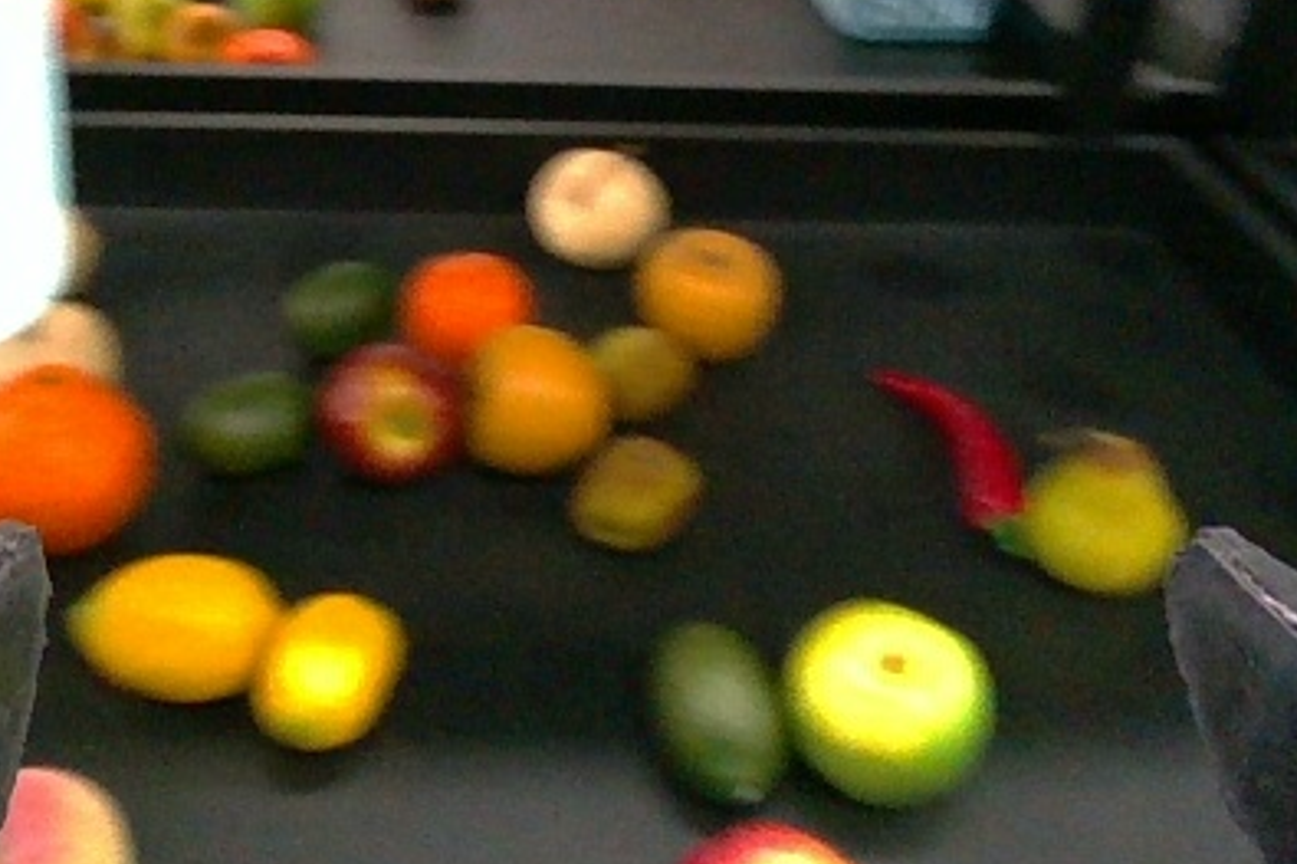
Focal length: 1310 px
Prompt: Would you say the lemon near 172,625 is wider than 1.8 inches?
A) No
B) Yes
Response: B

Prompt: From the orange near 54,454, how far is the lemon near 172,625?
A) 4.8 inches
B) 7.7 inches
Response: A

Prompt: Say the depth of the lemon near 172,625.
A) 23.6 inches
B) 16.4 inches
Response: A

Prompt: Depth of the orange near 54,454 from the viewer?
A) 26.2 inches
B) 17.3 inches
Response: A

